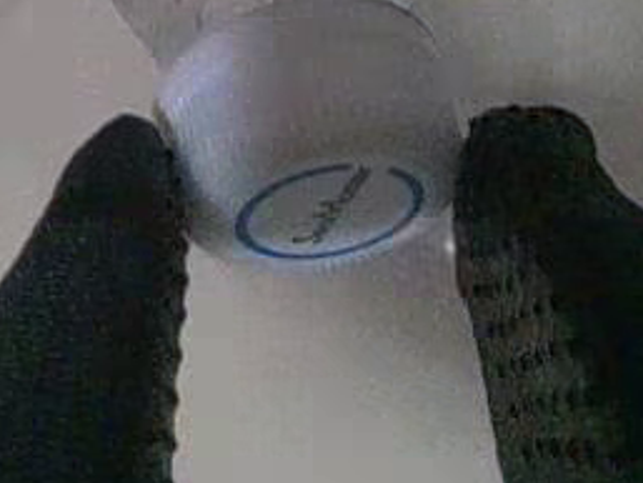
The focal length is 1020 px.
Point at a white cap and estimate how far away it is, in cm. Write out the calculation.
Pixel: (313, 123)
Edges: (183, 166), (452, 97)
Size in pixels = sqrt((452 - 183)**2 + (166 - 97)**2) = 278 px
Real size ~ 2.8 cm
Distance = focal length * real size / size in pixels = 1020 * 2.8 / 278 = 10.3 cm
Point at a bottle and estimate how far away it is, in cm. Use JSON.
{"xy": [278, 41], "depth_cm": 9.7}
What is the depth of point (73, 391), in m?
0.063
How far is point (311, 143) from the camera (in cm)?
9.3
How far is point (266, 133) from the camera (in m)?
0.094
